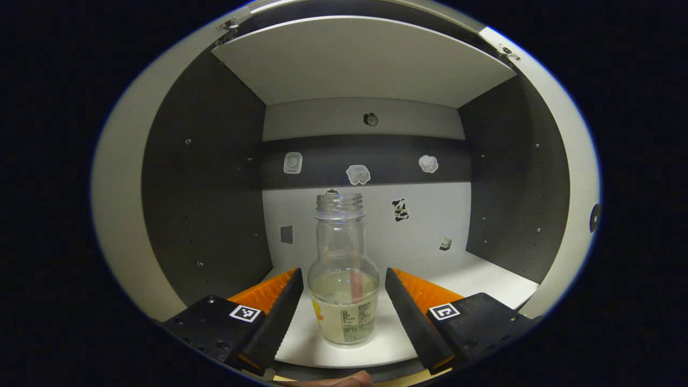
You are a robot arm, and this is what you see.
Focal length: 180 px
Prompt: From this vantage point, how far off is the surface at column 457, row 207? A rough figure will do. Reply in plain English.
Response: Somewhere near 34 centimetres.

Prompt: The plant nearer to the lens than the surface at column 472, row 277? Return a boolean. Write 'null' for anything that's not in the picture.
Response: null

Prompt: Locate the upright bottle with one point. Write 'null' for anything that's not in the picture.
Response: column 344, row 280

